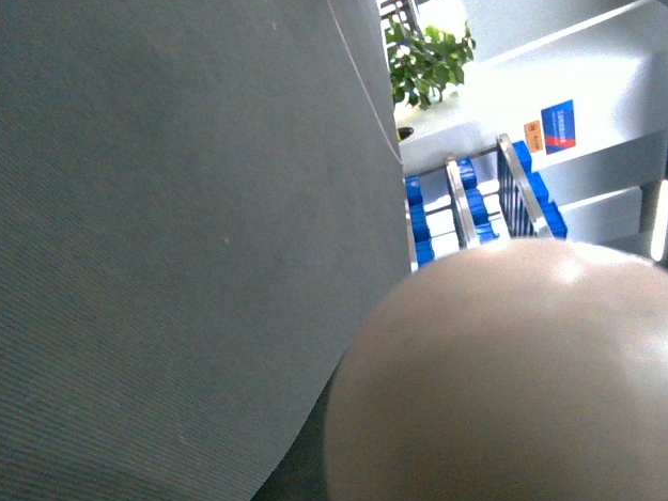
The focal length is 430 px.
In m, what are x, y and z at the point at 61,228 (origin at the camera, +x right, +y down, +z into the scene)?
(-0.134, -0.011, 0.213)

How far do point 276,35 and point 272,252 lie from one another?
1.166 ft

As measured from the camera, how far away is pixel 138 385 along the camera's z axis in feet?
0.75

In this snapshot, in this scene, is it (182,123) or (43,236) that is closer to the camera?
(43,236)

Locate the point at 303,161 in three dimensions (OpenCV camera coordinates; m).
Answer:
(-0.041, -0.120, 0.583)

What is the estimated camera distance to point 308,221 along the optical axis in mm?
545

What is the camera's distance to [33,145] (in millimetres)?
212

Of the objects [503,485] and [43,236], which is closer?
[503,485]

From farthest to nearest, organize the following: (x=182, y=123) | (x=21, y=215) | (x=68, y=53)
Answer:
(x=182, y=123), (x=68, y=53), (x=21, y=215)

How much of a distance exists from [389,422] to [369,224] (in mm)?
789

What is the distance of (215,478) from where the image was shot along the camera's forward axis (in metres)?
0.27

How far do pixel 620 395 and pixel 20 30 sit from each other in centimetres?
29.3

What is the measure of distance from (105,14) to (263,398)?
0.30 metres

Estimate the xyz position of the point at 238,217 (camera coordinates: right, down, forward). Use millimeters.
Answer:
(-84, -29, 382)

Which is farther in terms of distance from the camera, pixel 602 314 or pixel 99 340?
pixel 99 340

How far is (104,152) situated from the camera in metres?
0.25

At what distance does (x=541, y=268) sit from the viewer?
0.07m

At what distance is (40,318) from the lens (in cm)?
19.1

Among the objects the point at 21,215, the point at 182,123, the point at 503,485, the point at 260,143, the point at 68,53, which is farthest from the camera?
the point at 260,143

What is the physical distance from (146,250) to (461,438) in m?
0.24

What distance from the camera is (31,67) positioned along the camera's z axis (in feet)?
0.73

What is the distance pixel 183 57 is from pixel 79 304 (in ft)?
0.80

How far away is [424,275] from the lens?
89 mm
